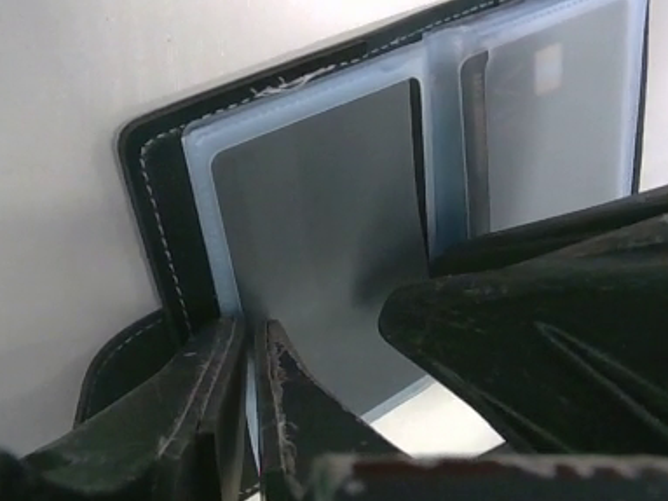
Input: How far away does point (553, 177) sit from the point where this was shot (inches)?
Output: I'd say 7.8 inches.
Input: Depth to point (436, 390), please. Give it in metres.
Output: Around 0.213 metres.
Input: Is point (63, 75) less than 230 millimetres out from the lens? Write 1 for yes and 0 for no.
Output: 1
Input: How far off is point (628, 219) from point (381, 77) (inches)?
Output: It comes to 2.4 inches.
